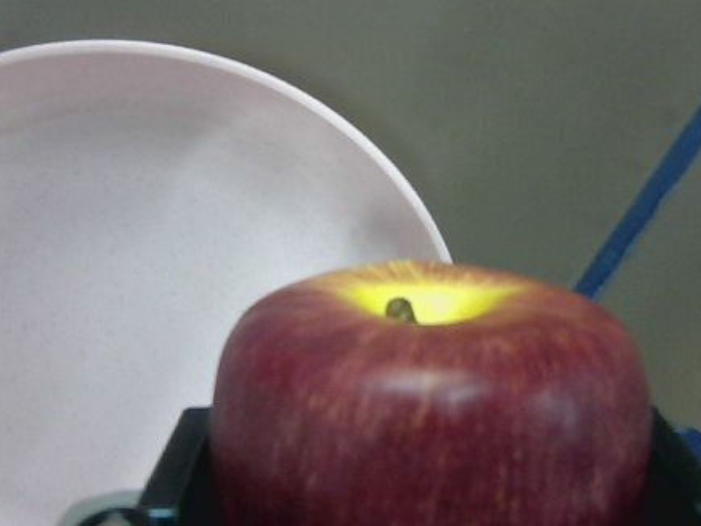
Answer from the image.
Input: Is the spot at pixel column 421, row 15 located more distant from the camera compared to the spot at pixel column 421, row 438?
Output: yep
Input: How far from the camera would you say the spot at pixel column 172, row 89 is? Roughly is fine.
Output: Estimated at 0.20m.
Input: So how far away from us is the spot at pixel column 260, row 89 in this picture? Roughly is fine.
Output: 0.19m.
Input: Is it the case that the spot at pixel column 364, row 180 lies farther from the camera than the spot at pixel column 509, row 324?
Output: yep
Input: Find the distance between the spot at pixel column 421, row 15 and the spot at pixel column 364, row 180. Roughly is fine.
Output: approx 0.06m
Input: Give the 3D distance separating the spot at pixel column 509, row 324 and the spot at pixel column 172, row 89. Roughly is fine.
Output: About 0.12m, straight-line.
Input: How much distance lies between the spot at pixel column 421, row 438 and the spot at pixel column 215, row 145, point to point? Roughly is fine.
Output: Estimated: 0.13m.
